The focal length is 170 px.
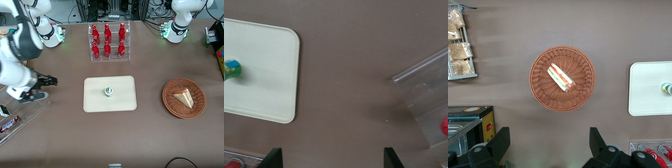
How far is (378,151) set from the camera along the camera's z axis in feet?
1.66

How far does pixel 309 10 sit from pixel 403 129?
39.8cm

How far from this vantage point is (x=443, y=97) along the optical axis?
0.43 meters

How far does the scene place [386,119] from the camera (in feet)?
1.55

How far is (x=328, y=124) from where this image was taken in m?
0.51

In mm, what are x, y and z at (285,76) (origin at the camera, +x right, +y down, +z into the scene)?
(-139, -22, 481)

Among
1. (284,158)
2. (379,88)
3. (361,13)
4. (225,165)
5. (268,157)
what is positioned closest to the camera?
(268,157)

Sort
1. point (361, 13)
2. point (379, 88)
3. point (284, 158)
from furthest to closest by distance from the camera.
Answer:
point (284, 158)
point (379, 88)
point (361, 13)

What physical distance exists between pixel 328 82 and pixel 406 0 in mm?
269

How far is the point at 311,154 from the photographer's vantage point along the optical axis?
0.55m

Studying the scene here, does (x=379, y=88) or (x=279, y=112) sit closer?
(x=379, y=88)

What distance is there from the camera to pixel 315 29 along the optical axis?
435 mm

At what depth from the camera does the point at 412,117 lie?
1.510 feet

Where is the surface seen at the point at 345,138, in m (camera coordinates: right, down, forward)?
(0.028, 0.161, 0.510)

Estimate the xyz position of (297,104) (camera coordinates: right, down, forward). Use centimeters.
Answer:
(-11.0, 6.0, 50.2)

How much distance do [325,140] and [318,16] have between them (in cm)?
34.8

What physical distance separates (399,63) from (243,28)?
0.41 m

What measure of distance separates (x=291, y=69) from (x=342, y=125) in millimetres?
212

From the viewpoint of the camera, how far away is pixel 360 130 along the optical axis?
49.5 cm

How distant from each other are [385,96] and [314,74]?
19.9cm

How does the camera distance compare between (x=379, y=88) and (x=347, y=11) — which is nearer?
(x=347, y=11)

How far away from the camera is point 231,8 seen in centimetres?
45.2

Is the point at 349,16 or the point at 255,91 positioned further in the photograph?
the point at 255,91
